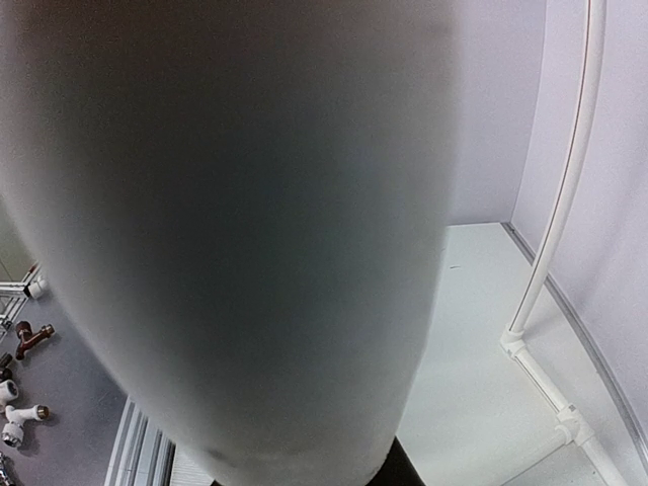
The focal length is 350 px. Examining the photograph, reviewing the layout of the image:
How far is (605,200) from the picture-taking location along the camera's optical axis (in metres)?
0.49

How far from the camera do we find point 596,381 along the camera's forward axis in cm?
43.4

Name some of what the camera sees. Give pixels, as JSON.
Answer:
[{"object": "pipe", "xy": [234, 233]}]

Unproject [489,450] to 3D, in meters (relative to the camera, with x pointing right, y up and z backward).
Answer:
(0.241, -0.287, -0.387)

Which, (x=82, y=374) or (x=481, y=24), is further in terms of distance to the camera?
(x=481, y=24)

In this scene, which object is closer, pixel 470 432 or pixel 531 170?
pixel 470 432

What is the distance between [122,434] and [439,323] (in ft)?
1.84

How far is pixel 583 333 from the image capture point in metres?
0.53

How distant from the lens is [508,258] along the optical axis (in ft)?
2.30

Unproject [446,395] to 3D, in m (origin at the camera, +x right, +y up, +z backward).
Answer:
(0.195, -0.229, -0.470)

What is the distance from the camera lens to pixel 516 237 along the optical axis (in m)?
0.77

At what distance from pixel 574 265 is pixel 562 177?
36.8 centimetres

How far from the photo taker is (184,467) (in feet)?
1.31

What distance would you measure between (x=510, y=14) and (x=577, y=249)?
521 mm

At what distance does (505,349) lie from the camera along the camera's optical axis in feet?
1.70

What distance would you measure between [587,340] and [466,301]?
0.27 meters

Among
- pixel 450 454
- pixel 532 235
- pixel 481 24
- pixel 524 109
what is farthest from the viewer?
pixel 532 235

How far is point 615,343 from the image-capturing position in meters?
0.46
